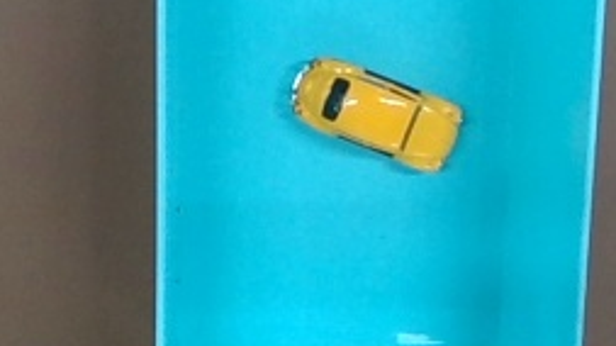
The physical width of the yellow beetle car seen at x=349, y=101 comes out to 1.7 inches.
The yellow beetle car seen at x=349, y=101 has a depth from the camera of 22.9 inches.
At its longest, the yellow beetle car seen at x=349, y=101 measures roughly 4.2 inches.
